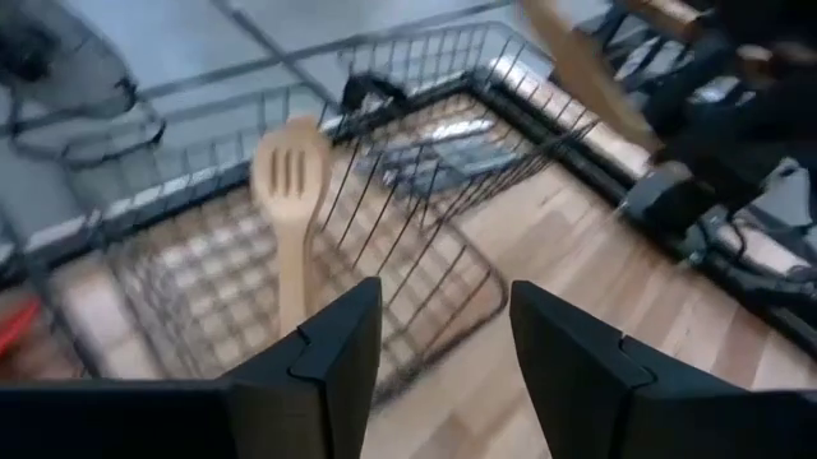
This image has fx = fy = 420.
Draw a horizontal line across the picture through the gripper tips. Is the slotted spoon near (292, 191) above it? Yes.
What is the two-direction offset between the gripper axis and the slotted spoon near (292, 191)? Left: 12.0cm, down: 3.9cm.
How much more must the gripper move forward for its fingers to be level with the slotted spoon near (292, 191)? 27.3cm.
